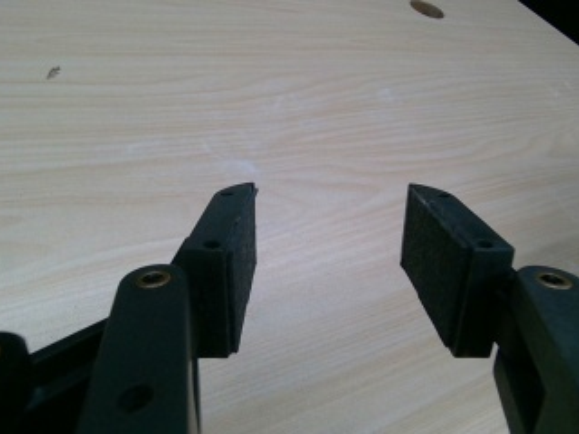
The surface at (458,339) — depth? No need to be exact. The distance from the camera to the surface at (458,339) is 0.08 meters.
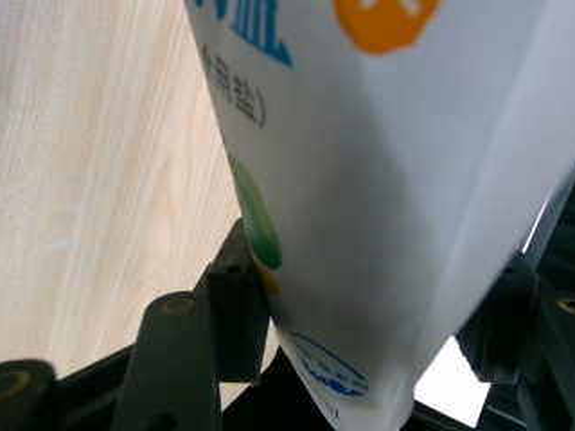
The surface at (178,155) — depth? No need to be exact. The distance from the camera to the surface at (178,155) is 0.24 meters.
